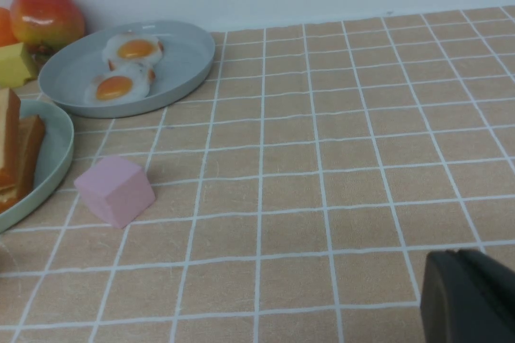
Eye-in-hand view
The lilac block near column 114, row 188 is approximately 5 cm in width.
